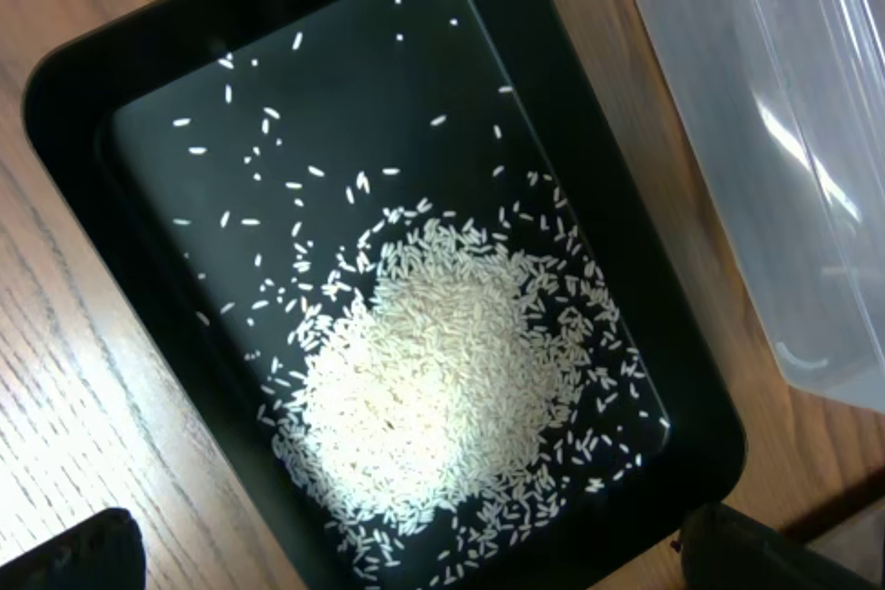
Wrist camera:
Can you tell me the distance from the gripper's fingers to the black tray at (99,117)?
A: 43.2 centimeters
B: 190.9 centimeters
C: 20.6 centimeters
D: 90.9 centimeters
C
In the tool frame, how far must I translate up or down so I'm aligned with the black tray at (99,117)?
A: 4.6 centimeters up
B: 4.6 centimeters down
A
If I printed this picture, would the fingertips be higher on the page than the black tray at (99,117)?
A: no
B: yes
A
